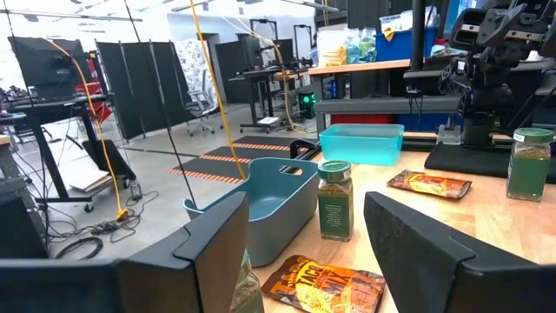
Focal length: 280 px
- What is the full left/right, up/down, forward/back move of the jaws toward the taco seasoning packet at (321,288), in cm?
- 3.4 cm to the right, then 17.6 cm down, then 13.8 cm forward
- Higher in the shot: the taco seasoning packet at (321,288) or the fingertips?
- the fingertips
